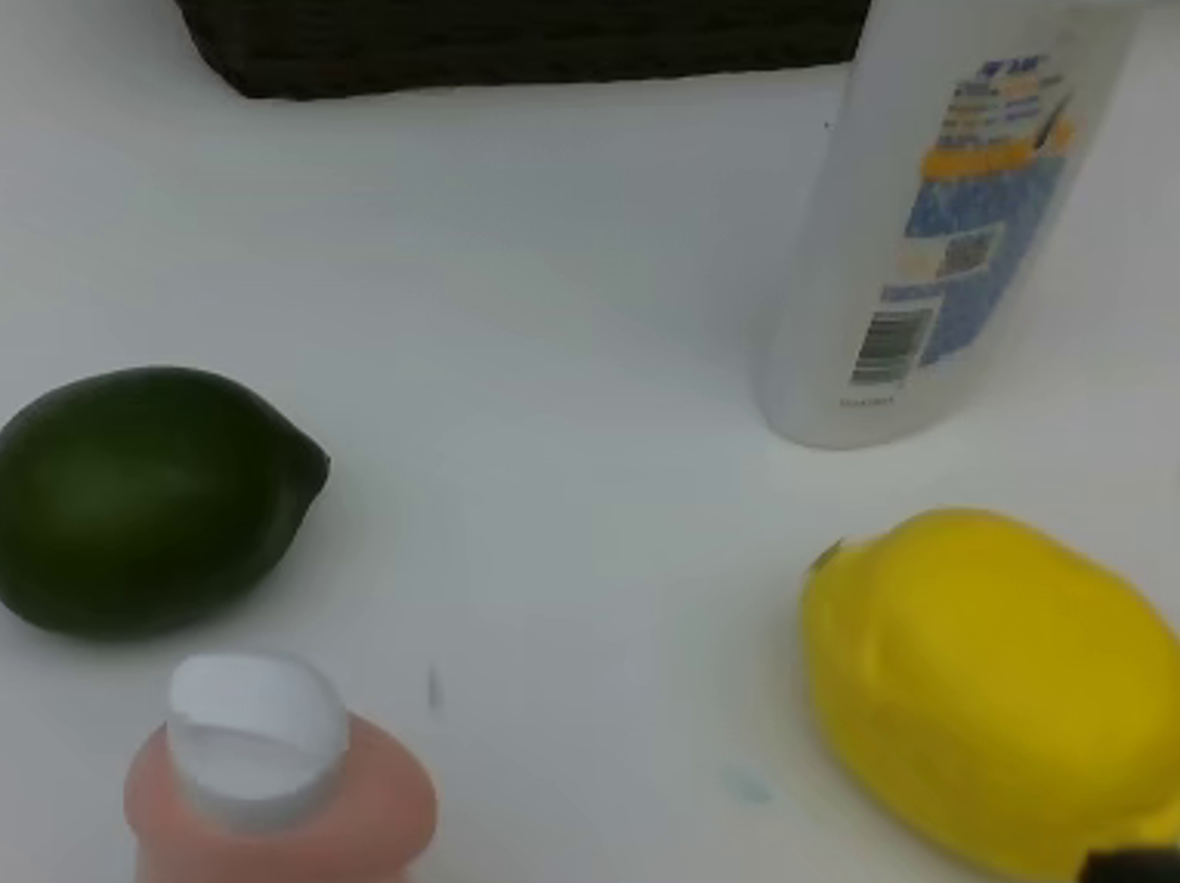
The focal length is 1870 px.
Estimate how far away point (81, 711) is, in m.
0.423
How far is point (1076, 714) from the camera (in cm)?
37.3
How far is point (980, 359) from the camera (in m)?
0.472
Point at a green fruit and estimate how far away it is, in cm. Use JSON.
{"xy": [143, 492], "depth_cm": 40.4}
